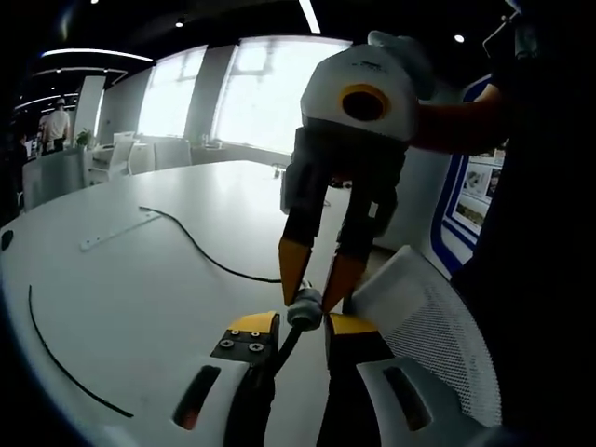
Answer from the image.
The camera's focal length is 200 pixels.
The scene depth at point (294, 104) is 224 centimetres.
The distance from the camera to the gland at (304, 309) comes out to 12 centimetres.
Out of point (211, 117) and point (446, 320), closest to the camera is point (446, 320).
The distance from point (294, 104) to the gland at (304, 309) is 268 centimetres.
The vector from point (446, 320) to point (395, 310) has a length of 10 centimetres.
The depth of point (395, 310) is 28 centimetres.
